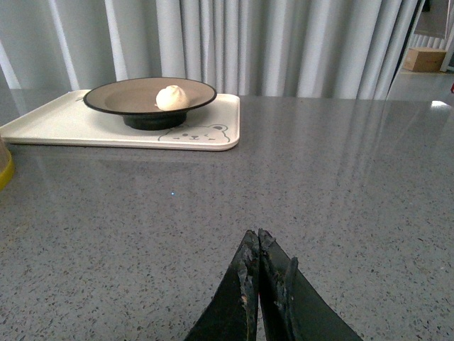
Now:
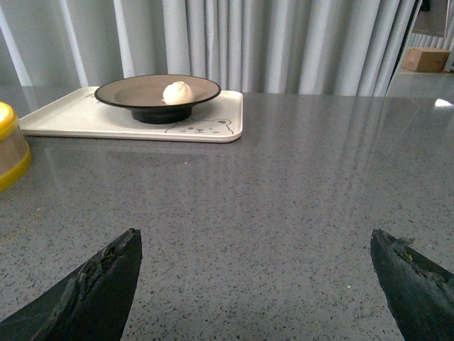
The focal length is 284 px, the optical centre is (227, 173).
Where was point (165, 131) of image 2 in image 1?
[158, 138]
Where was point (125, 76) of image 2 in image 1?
[118, 78]
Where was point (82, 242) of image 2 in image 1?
[63, 267]
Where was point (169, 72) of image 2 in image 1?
[163, 75]
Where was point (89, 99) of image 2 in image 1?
[80, 103]
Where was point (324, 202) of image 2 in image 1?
[327, 218]
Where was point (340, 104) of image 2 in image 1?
[340, 108]
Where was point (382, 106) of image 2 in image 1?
[383, 109]
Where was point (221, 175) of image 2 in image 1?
[217, 187]
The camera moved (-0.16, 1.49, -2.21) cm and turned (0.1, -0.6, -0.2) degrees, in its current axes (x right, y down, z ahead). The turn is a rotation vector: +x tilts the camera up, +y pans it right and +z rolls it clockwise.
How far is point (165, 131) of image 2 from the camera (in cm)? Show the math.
Match in image 1: (158, 138)
Lens distortion: small
With the camera's turn undone = (158, 138) rotated by (-0.1, 0.6, 0.2) degrees = (161, 138)
Shift in y = 138 - 131 = 7 px, too small to triangulate
Depth: about 47.5 cm
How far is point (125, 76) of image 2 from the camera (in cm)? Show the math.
Match in image 1: (118, 78)
Lens distortion: small
With the camera's turn undone = (118, 78) rotated by (-0.1, 0.6, 0.2) degrees = (122, 79)
Shift in x = 122 - 125 = -3 px, too small to triangulate
Depth: about 70.0 cm
